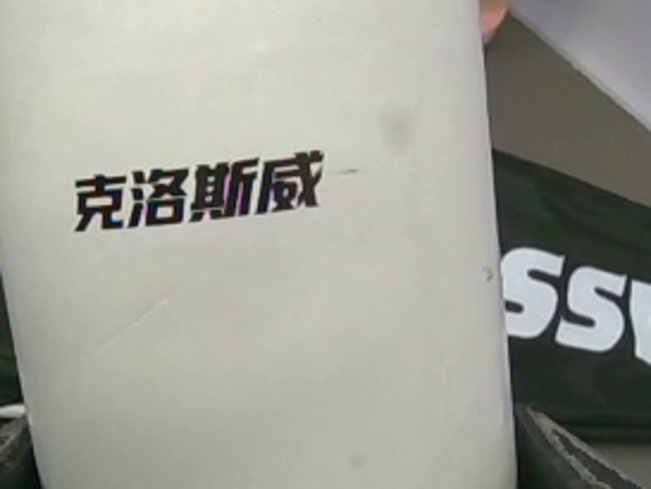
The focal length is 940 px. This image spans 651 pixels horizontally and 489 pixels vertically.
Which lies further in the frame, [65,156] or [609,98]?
[609,98]

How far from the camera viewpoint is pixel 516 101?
2.055ft

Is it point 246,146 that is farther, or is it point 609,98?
point 609,98

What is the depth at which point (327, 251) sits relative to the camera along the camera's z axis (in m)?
0.094

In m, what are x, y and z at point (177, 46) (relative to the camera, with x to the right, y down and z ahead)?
(-0.014, -0.019, 0.089)

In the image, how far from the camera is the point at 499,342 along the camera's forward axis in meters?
0.114

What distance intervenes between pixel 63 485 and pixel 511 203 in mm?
431

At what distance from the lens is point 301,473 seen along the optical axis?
9.6 cm

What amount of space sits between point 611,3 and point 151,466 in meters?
0.657

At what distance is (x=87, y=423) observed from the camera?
100 mm

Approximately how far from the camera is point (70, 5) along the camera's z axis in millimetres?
91

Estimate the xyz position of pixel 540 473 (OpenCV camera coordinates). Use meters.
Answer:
(0.029, 0.032, 0.127)

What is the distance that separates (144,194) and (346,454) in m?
0.034

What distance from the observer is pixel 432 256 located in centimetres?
10.1

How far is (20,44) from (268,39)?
0.025m

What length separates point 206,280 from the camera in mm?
93

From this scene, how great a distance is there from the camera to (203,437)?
9.6 centimetres

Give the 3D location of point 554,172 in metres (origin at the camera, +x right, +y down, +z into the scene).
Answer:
(0.132, -0.041, 0.545)

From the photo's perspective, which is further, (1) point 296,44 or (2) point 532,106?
(2) point 532,106
